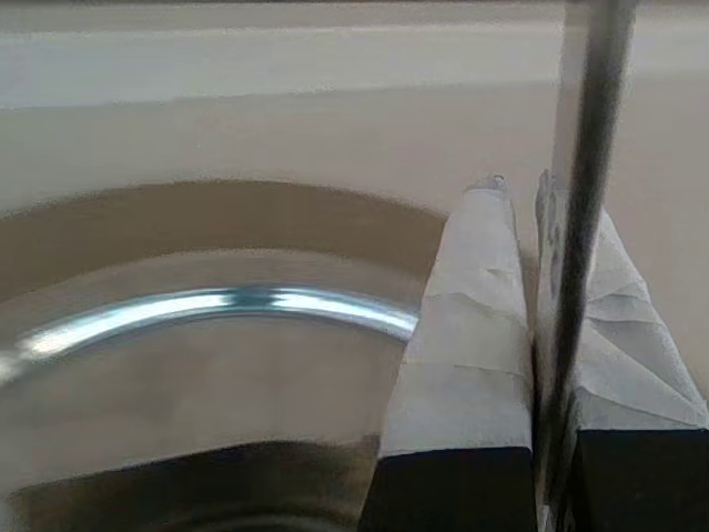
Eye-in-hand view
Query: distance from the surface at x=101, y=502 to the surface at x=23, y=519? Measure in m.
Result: Roughly 0.017m
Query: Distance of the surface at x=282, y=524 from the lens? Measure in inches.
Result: Roughly 7.6in
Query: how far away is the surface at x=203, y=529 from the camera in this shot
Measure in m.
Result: Roughly 0.191m
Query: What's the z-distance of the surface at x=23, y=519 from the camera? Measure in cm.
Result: Roughly 18.6cm
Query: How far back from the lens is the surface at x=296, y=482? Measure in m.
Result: Roughly 0.199m
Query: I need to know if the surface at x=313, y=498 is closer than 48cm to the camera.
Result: Yes
